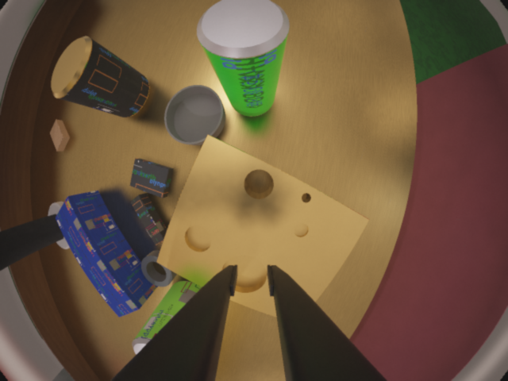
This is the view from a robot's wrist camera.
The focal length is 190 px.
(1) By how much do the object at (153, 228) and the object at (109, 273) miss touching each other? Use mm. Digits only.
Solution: 58
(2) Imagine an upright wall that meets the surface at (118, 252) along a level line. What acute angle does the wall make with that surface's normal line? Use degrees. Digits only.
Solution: 90
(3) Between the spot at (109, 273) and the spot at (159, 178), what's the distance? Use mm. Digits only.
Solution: 138
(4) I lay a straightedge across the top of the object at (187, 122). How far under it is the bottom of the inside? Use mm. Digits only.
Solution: 20
